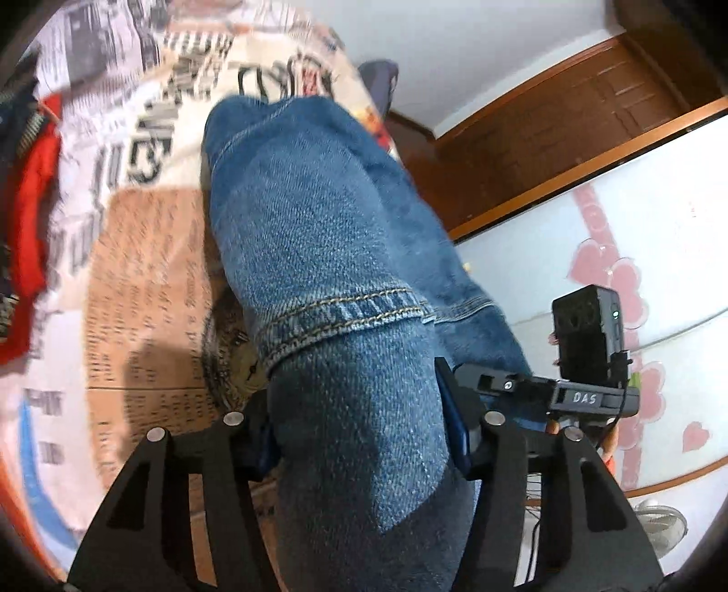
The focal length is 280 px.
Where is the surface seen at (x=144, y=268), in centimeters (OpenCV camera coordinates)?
(-15.6, -1.8, 15.3)

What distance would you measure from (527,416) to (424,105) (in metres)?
2.03

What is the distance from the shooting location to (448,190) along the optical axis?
1.83 meters

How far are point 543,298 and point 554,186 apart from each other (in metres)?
0.47

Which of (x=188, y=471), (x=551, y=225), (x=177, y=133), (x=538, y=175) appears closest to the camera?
(x=188, y=471)

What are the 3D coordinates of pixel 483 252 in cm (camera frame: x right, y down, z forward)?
(54.1, -18.6, 118.8)

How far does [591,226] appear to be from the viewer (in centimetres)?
80.2

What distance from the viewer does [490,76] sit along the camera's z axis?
4.341ft

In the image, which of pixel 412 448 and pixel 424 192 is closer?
pixel 412 448

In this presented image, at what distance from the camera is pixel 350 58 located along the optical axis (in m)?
1.07

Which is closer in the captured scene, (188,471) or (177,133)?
(188,471)

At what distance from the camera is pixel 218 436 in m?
0.07

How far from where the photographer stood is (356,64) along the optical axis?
112.0cm

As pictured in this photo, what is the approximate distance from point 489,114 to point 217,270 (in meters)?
2.08

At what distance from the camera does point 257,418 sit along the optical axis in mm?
81

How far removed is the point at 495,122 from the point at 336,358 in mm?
2084

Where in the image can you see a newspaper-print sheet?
[150,283]

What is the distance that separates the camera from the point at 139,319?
0.14 meters
